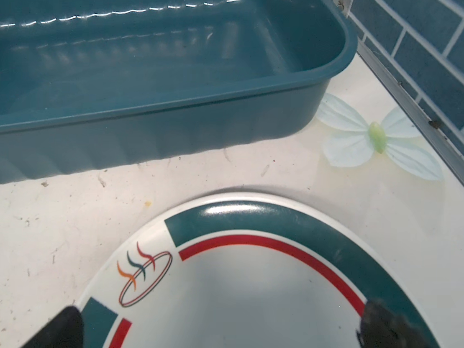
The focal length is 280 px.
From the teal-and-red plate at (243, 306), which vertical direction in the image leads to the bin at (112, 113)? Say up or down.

up

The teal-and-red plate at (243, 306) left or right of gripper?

right

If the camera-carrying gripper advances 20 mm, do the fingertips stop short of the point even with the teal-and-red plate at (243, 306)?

yes

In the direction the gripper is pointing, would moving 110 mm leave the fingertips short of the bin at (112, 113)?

no

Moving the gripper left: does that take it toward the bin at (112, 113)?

yes

